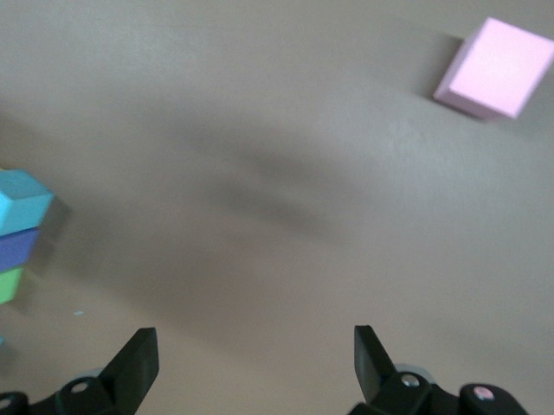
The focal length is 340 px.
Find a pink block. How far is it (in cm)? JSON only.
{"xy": [495, 73], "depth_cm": 27.6}
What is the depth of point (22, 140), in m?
0.457
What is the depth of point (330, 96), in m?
0.364
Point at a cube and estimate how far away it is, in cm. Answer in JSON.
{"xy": [26, 198], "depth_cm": 42.8}
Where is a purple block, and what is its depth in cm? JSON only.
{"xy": [16, 245], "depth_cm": 45.6}
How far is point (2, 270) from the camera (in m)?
0.458
